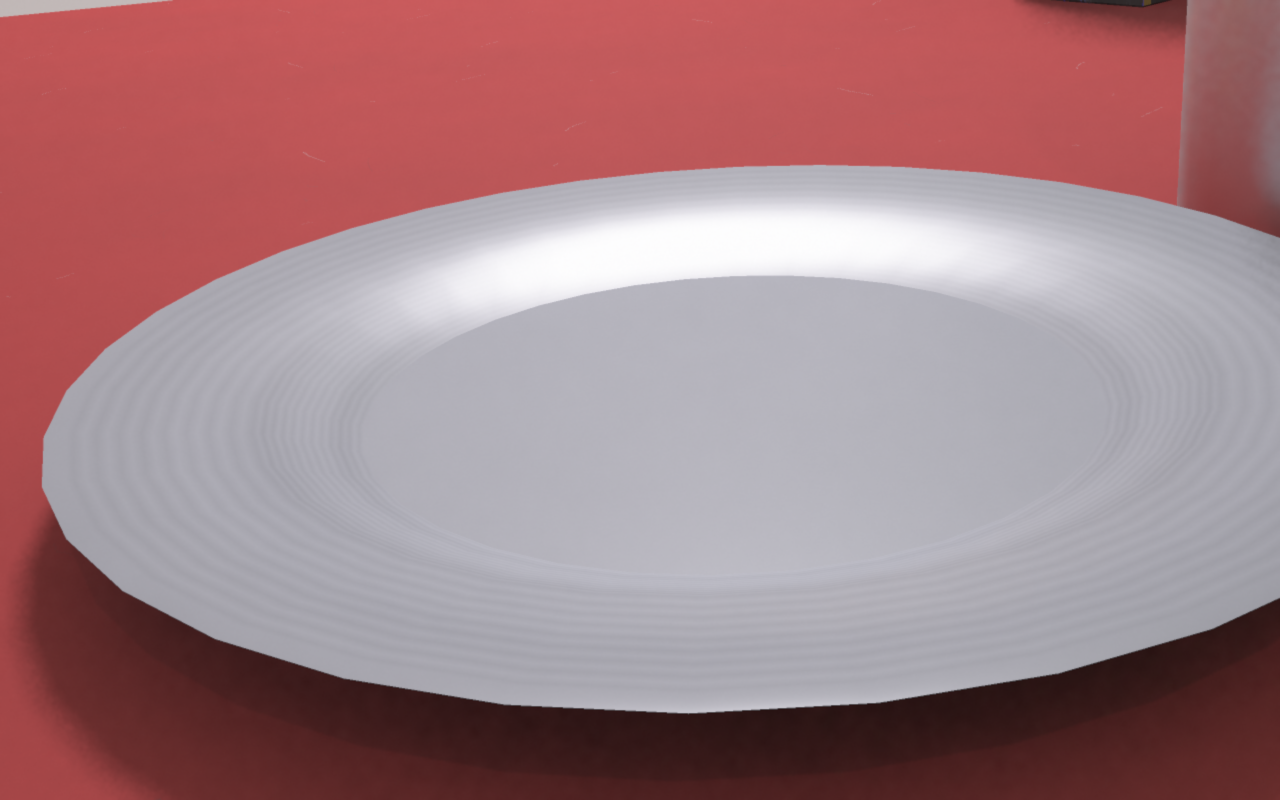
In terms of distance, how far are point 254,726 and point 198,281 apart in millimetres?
173

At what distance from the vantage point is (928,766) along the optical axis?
0.147 meters

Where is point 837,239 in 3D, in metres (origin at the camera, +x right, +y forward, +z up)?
(0.038, 0.284, 0.031)

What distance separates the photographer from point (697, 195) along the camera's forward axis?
0.304 m

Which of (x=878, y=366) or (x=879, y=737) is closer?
(x=879, y=737)

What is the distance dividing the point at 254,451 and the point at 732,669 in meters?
0.091

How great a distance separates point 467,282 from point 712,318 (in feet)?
0.158

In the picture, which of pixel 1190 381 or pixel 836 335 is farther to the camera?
pixel 836 335

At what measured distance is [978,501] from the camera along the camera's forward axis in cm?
19.0

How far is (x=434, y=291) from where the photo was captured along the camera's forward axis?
26.9 cm

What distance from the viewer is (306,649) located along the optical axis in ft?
0.485

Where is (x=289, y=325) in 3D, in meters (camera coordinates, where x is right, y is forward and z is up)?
(-0.060, 0.250, 0.013)

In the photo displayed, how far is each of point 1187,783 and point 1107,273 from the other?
12.6 cm

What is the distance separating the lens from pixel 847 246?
0.282 metres

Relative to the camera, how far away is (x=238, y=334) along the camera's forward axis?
24.5 cm

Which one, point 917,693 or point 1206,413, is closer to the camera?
point 917,693

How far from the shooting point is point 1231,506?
6.59 inches
